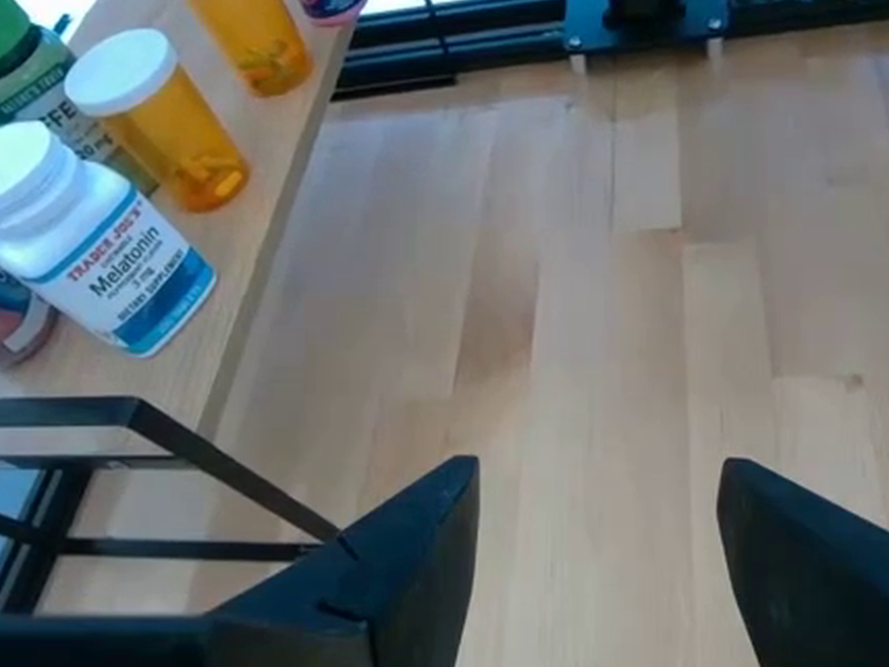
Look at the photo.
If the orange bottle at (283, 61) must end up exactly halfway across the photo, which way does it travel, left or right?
right
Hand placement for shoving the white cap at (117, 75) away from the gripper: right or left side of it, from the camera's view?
right
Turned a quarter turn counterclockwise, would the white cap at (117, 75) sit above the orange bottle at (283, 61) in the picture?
no
